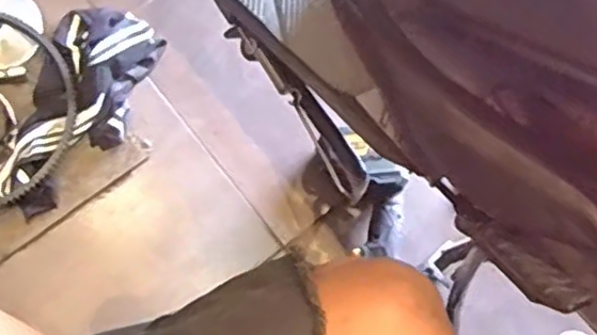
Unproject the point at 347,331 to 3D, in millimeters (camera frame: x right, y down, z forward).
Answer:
(32, 107, 451)

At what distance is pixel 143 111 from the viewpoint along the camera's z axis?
3.161ft

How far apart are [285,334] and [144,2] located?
71.6 centimetres

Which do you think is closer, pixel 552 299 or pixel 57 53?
pixel 552 299

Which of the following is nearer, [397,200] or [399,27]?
[399,27]

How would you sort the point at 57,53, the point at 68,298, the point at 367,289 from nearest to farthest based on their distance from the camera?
the point at 367,289, the point at 68,298, the point at 57,53

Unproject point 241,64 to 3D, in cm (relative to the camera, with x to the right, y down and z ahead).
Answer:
(-8.4, -15.3, 101.5)

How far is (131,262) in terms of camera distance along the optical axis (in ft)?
2.949

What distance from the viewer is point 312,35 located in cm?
62.0

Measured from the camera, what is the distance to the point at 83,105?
933 mm

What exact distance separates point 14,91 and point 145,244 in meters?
0.288

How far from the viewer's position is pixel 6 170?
2.935 feet

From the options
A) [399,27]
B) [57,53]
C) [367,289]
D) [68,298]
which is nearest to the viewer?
[367,289]

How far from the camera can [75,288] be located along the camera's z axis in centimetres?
88.5

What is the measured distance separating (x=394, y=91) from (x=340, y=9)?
107mm

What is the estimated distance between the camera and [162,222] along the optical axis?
0.917 m

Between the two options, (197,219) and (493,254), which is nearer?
(493,254)

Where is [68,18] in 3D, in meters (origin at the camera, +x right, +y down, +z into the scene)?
(-0.337, -0.219, 0.997)

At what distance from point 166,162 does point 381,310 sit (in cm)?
56.1

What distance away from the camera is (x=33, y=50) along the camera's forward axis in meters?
0.966

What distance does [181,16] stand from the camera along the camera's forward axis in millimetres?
1040

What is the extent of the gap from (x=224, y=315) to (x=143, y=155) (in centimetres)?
48.4

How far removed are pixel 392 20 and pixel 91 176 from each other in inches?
21.29
